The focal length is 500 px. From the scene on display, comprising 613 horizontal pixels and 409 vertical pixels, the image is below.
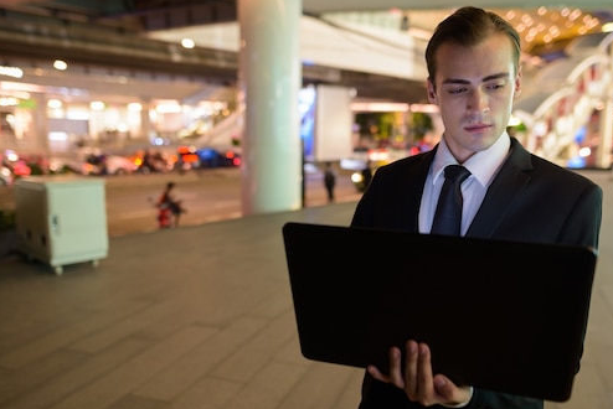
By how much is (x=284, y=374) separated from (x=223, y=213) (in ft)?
34.5

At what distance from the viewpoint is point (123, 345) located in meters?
3.96

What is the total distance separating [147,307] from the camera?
4.81 m

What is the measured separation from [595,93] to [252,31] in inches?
1076

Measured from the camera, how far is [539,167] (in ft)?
4.18

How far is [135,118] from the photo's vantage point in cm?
4012

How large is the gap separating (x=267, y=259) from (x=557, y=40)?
3710cm

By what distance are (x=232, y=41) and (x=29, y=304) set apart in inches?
525

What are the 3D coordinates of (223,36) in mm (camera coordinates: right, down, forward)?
(-2666, -5433, 16457)

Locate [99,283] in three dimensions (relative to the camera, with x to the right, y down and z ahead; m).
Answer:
(-2.29, 0.87, 5.60)

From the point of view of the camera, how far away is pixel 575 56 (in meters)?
29.8

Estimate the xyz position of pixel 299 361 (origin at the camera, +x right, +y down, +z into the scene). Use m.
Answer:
(-0.05, 1.15, 3.67)

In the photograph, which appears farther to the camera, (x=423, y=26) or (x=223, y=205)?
(x=423, y=26)

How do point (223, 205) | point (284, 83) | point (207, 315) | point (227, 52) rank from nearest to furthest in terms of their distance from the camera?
point (207, 315) < point (284, 83) < point (223, 205) < point (227, 52)

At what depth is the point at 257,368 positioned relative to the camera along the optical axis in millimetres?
3540

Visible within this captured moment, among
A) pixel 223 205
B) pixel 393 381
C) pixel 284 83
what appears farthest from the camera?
pixel 223 205

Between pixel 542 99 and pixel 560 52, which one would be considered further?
pixel 560 52

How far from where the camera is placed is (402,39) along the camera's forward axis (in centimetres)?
2243

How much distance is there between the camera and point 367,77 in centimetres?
2386

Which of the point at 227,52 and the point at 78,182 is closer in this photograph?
the point at 78,182

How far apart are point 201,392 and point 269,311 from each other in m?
1.54

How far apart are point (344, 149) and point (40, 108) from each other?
20.1 meters

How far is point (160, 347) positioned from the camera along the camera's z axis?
3.91m
